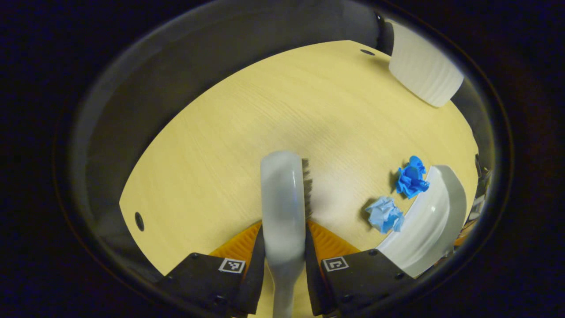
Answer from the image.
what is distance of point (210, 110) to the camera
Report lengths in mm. 214 mm.
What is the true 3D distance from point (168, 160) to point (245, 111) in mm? 172 mm.
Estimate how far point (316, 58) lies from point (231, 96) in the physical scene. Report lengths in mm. 213 mm.
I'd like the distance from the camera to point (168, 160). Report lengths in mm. 196 mm.
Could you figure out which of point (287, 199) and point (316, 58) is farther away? Point (316, 58).
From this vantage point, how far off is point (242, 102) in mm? 208 mm.
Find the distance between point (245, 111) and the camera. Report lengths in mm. 201 mm.
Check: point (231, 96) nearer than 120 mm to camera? Nope.
